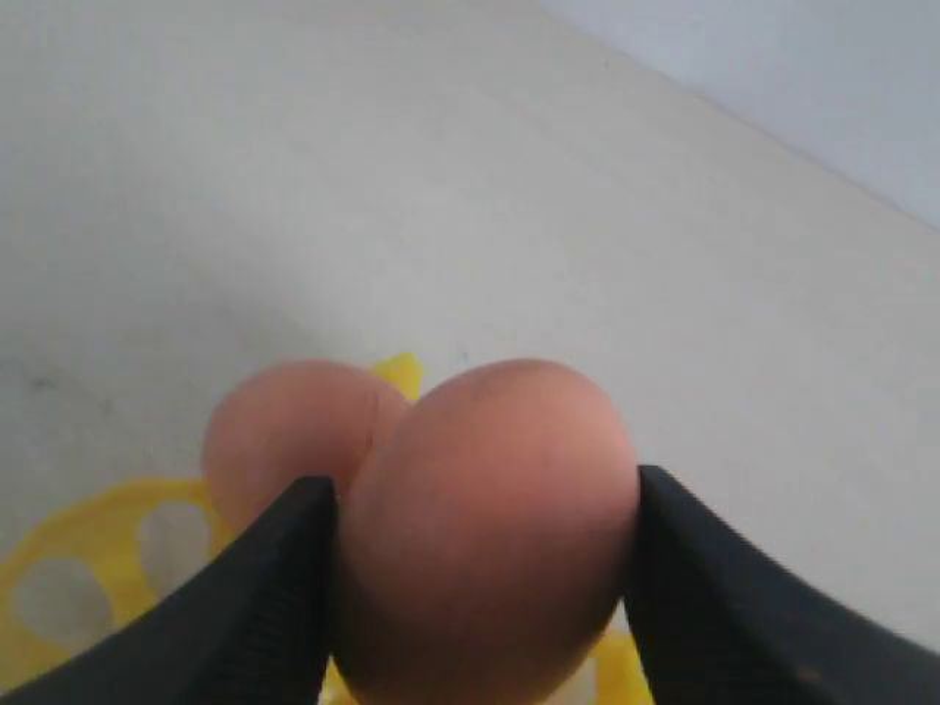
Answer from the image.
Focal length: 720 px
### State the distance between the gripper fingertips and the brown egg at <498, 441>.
about 0.029 meters

